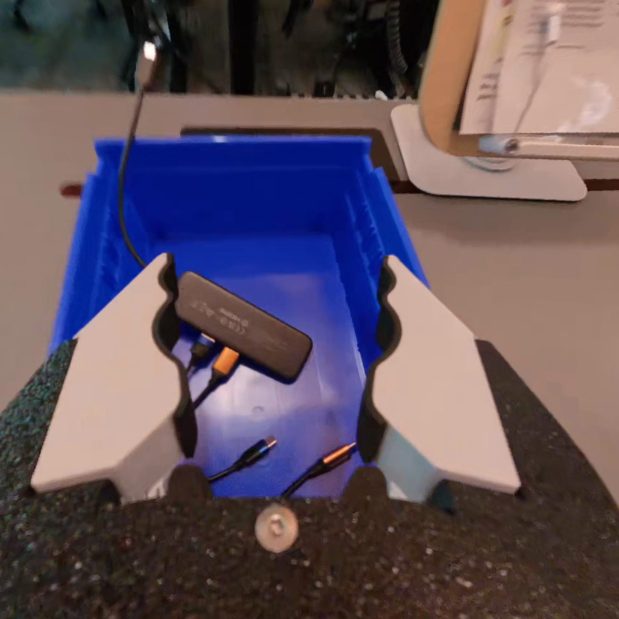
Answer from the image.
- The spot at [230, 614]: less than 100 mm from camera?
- Yes.
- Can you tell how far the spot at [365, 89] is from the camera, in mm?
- About 1731 mm.
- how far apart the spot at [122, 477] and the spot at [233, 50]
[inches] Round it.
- Around 29 in.
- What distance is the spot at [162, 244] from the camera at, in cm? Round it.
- It's about 32 cm away.
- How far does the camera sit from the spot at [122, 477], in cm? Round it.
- Its depth is about 6 cm.
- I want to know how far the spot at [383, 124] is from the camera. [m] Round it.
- Its depth is about 0.46 m.
